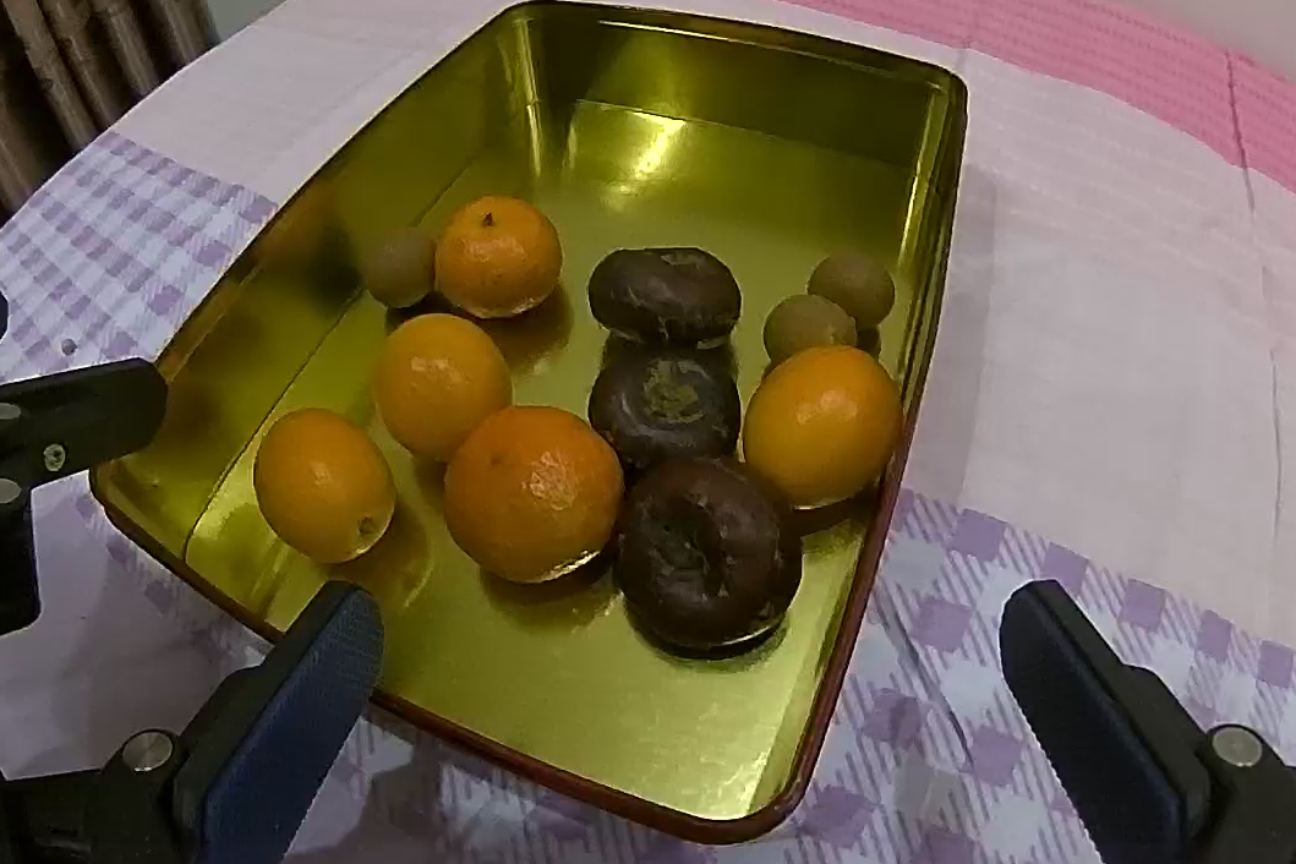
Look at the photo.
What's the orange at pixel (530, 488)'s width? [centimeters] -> 3.9 centimeters
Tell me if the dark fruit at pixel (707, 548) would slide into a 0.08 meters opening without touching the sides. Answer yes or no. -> yes
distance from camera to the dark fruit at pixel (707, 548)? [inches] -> 6.0 inches
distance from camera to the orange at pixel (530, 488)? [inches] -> 6.1 inches
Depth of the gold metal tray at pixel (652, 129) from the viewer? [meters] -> 0.281 meters
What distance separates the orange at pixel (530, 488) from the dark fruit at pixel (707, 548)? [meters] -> 0.039 meters
